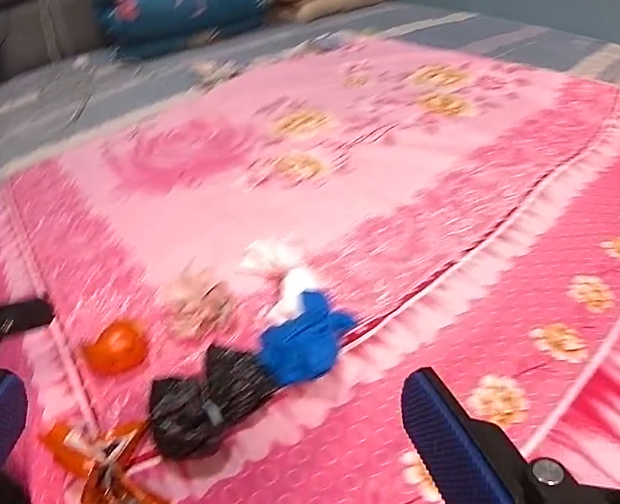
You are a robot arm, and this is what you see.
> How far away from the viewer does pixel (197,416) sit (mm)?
318 mm.
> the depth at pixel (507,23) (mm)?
1486 mm.
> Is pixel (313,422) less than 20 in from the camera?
Yes.
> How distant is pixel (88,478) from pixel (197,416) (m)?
0.09 m.
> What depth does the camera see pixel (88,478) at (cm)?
26 cm.
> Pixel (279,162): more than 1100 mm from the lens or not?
No.
